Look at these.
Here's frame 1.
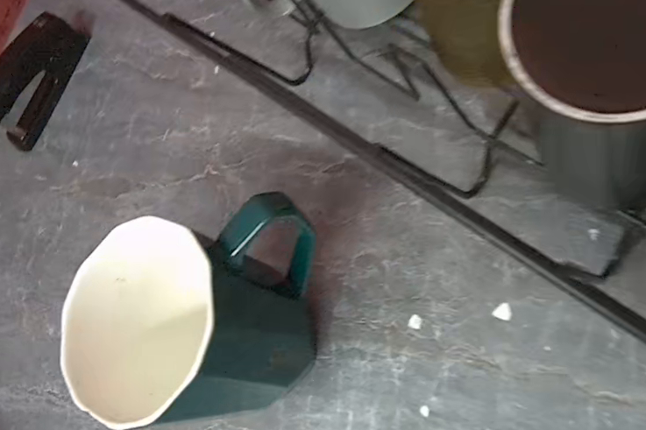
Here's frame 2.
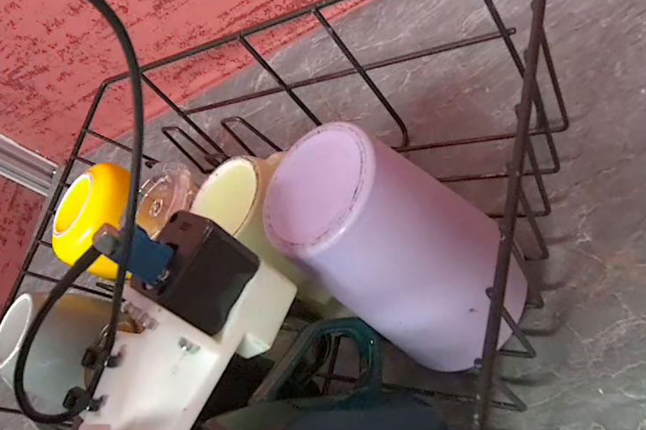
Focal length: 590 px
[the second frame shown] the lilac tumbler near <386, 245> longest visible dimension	12.0 cm
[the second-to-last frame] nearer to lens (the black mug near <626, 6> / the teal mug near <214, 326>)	the black mug
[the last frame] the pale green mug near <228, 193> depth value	32.8 cm
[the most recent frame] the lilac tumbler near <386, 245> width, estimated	6.7 cm
